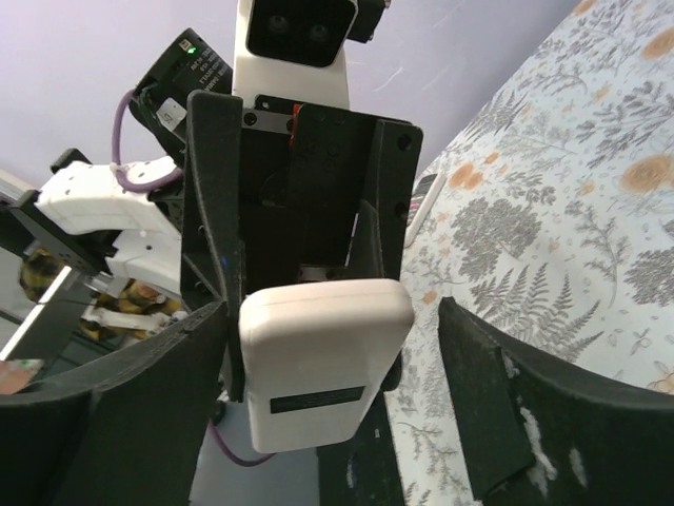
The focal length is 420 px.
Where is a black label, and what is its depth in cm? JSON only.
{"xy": [296, 403], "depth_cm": 15.4}
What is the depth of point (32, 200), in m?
0.410
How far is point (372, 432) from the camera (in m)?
0.455
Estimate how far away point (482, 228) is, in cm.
49.9
